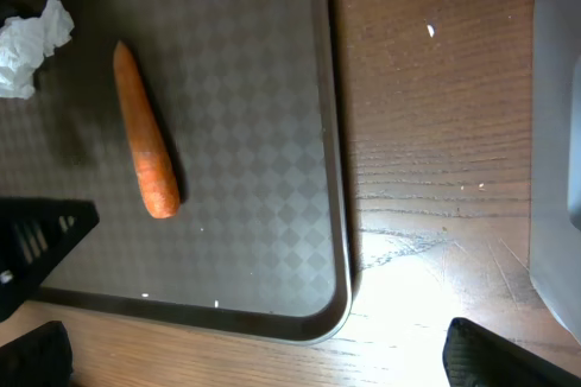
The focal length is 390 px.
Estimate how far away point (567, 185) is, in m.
0.156
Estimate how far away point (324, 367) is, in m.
0.301
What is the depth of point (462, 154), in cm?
22.0
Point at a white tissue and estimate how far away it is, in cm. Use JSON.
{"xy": [26, 42], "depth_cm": 31.5}
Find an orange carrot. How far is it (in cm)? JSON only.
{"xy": [158, 184], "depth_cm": 29.6}
